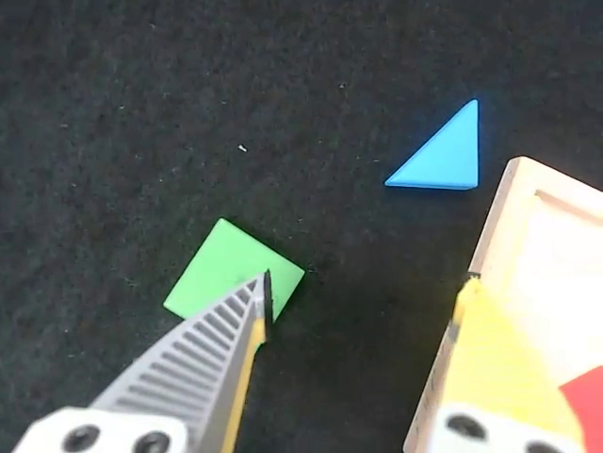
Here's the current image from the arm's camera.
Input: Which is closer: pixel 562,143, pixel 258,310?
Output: Pixel 258,310.
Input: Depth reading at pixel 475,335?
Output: About 10.0 centimetres.
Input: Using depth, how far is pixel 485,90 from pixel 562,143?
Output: About 3.9 centimetres.
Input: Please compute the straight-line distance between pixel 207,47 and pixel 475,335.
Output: About 13.3 centimetres.
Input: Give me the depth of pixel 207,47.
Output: About 16.2 centimetres.
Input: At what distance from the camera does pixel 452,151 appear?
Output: About 16.3 centimetres.
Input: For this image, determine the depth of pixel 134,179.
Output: About 15.4 centimetres.
